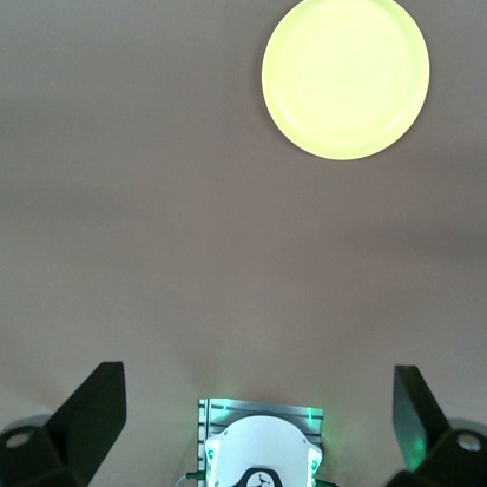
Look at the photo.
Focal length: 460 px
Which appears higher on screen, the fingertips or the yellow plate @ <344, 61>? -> The yellow plate @ <344, 61>.
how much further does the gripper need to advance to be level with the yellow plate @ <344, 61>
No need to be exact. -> 370 mm.
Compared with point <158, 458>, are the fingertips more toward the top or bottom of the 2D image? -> Top.
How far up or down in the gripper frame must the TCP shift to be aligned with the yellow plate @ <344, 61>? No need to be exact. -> 185 mm up.
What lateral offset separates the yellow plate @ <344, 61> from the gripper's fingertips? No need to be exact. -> 71 mm to the right.
